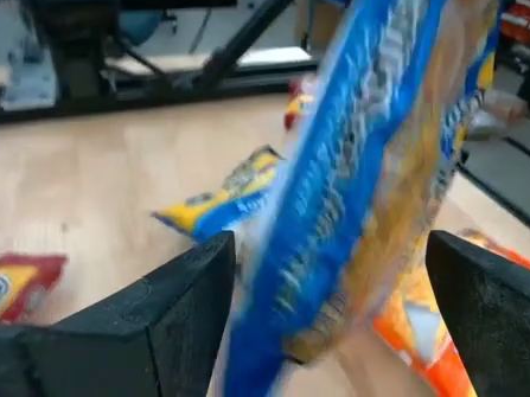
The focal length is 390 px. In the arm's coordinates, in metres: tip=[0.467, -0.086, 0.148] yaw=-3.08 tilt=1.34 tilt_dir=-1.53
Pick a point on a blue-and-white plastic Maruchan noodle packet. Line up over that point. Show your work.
Blue-and-white plastic Maruchan noodle packet: at (362, 181)
Going straight down, the gripper lands at: (335, 254)
Offset right in the image ≈ 0.002 m
Offset up in the image ≈ -0.008 m (measured in the arm's xy plane; from this camera angle, the point appears above the landing spot)
Image right, in the arm's axes = (cos(yaw), sin(yaw)) = (cos(-3.08), sin(-3.08)) = (-0.998, -0.062)
Image up, in the arm's axes = (-sin(yaw), cos(yaw)) = (0.062, -0.998)
Move = offset right · image right + offset up · image up = 0.002 · (-0.998, -0.062) + (-0.008) · (0.062, -0.998) = (-0.002, 0.008) m
New position = tip + move = (0.467, -0.086) + (-0.002, 0.008) = (0.465, -0.078) m
Length of the move = √((-0.002)² + 0.008²) = 0.008 m
Lined up before the move (within 0.02 m)? 0.008 < 0.02, so yes
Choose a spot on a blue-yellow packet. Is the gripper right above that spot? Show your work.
Blue-yellow packet: at (211, 212)
Going straight down, the gripper lands at: (335, 254)
Offset right in the image ≈ -0.069 m
Offset up in the image ≈ 0.141 m
Image right, in the arm's axes = (cos(yaw), sin(yaw)) = (cos(-3.08), sin(-3.08)) = (-0.998, -0.062)
Image up, in the arm's axes = (-sin(yaw), cos(yaw)) = (0.062, -0.998)
Move = offset right · image right + offset up · image up = -0.069 · (-0.998, -0.062) + 0.141 · (0.062, -0.998) = (0.078, -0.136) m
New position = tip + move = (0.467, -0.086) + (0.078, -0.136) = (0.545, -0.222) m
Length of the move = √(0.078² + (-0.136)²) = 0.157 m
Lined up (within 0.02 m)? 0.157 ≥ 0.02, so no
